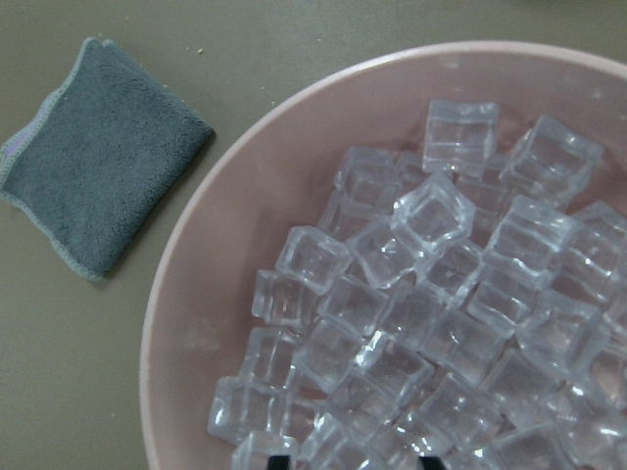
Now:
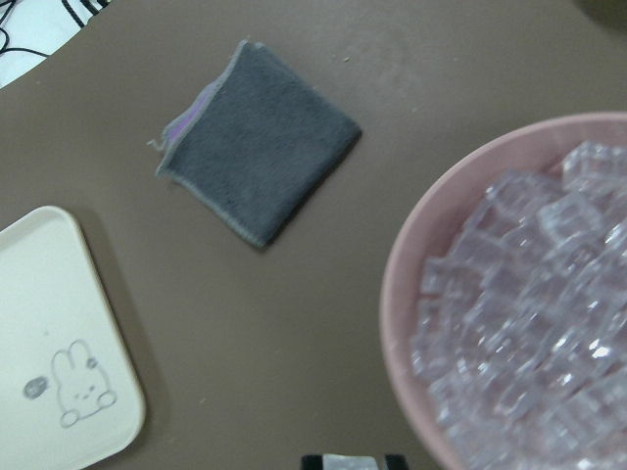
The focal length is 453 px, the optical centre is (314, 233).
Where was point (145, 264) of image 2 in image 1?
out of view
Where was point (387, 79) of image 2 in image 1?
[244, 69]
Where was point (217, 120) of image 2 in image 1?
[56, 131]
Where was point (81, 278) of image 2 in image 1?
out of view
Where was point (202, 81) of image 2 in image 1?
[50, 89]
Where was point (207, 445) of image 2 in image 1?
out of view
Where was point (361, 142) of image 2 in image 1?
[214, 146]
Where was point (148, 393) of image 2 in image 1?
out of view
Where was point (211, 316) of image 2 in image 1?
[44, 370]
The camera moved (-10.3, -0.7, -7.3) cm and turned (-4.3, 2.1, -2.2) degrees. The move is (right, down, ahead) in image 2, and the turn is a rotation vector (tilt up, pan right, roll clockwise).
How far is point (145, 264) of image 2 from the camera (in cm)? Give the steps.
Same point in image 1: out of view, so can't triangulate
Depth ≈ 38.0 cm
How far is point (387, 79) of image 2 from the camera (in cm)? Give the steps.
Same point in image 1: (244, 69)
Lens distortion: small
Corrected for the turn = (244, 69) rotated by (4.3, -2.1, 2.2) degrees = (232, 25)
Parallax in x = 232 − 387 = -155 px
Pixels from centre = 232 − 314 = -82 px
Depth = (focal length × move right − pixels from centre × move ahead) / parallax = (453 × (-10.3) − (-82) × (-7.3)) / (-155) = (-4665.9 − 598.6) / (-155) = -5264.5 / (-155) = 34.0 cm
